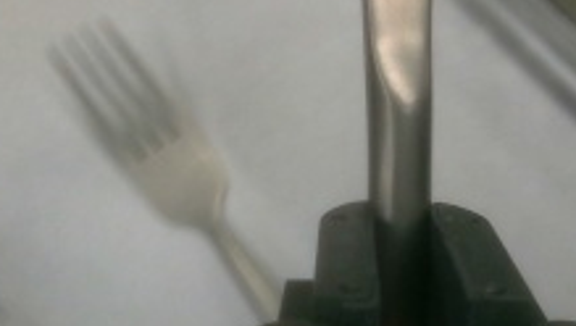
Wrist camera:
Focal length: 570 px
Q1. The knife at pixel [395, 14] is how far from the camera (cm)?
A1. around 8.5 centimeters

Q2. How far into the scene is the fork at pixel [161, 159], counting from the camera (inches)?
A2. around 7.2 inches

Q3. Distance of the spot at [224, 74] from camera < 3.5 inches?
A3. nope

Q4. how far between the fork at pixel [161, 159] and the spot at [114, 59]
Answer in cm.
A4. around 3.7 centimeters

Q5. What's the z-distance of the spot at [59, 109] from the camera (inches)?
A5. around 7.4 inches

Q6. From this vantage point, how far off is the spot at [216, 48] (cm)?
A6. around 19.2 centimeters

